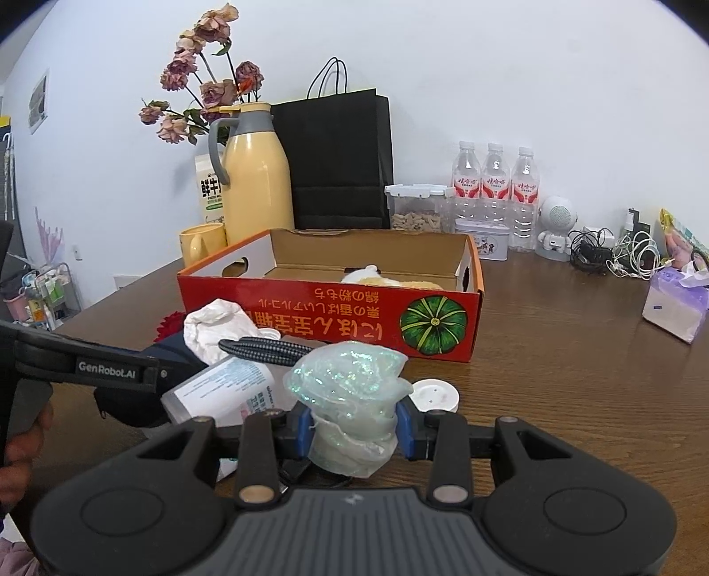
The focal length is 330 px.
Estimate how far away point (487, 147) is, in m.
0.603
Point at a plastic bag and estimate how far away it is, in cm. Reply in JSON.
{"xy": [350, 384], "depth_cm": 12.9}
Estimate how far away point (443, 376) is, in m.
0.279
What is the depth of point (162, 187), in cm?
90.6
